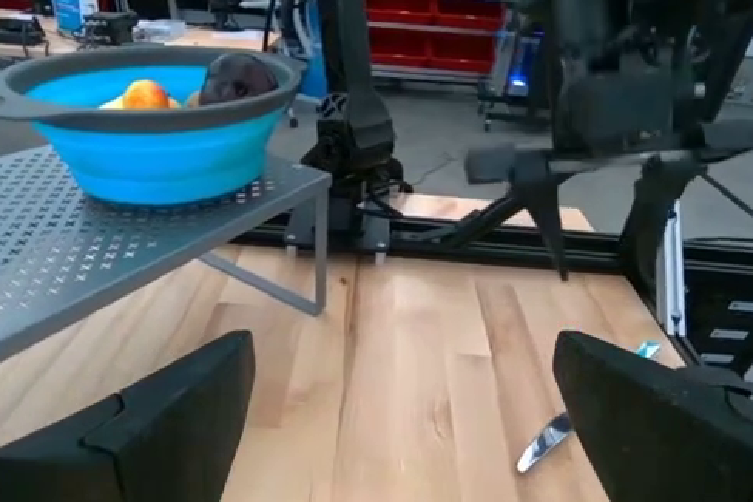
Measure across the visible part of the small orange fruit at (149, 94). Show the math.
Actual span ≈ 2.8 cm
Edges: (124, 94), (167, 94)
Apparent span = 167 - 124 = 43 px
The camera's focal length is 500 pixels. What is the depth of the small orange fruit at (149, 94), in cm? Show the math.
Depth = focal length * actual span / apparent span = 500 * 2.8 / 43 = 32.6 cm
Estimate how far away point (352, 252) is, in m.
0.607
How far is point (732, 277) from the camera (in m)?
0.597
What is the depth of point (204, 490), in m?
0.082
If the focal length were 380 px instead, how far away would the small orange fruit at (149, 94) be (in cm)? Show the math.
Depth = focal length * actual span / apparent span = 380 * 2.8 / 43 = 24.7 cm
